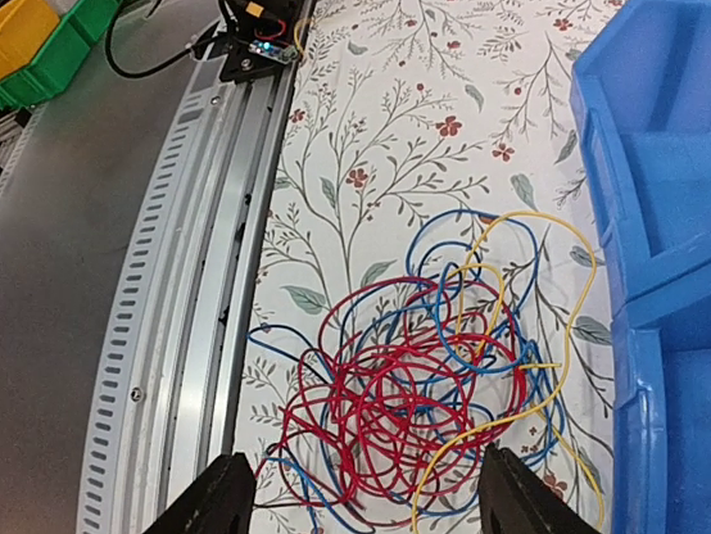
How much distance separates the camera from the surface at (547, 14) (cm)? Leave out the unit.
32.9
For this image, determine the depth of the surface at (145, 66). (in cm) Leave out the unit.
48.0
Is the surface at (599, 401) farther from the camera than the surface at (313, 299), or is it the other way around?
surface at (313, 299)
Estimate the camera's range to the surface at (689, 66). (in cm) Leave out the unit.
19.2
